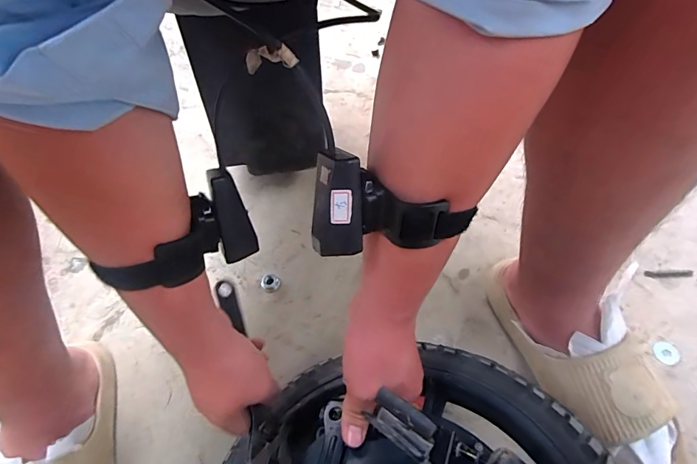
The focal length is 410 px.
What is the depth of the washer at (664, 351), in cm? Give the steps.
Endpoints: (652, 353), (680, 353)
Physical size ≈ 3.5 cm
Apparent size = 680 - 652 = 28 px
Distance = focal length · physical size / apparent size = 410 · 3.5 / 28 = 51.2 cm
